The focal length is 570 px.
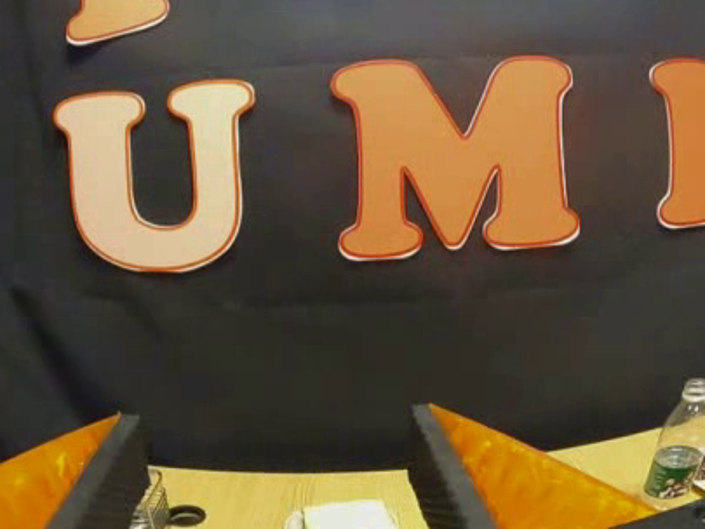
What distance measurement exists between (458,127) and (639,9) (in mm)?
427

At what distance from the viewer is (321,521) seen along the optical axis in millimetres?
589

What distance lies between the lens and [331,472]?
33.90 inches

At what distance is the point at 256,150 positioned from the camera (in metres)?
0.795

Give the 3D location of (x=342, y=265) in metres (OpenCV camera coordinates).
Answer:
(-0.015, 0.002, 0.813)

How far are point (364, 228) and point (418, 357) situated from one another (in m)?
0.237

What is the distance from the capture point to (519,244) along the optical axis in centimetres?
80.4

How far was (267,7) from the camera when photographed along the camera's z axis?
2.550 feet

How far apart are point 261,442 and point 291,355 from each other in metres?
0.181

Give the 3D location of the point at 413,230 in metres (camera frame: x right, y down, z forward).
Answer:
(0.089, -0.054, 0.800)

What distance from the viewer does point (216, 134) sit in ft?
2.597

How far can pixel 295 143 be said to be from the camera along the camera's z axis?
79.4cm

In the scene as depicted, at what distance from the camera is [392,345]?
830 mm

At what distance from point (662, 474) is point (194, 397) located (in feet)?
2.238

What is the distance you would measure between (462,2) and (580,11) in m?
0.206

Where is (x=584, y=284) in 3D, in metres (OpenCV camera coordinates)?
(0.365, 0.048, 0.826)

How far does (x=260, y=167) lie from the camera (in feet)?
2.617

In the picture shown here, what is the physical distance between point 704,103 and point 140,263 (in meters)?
0.996
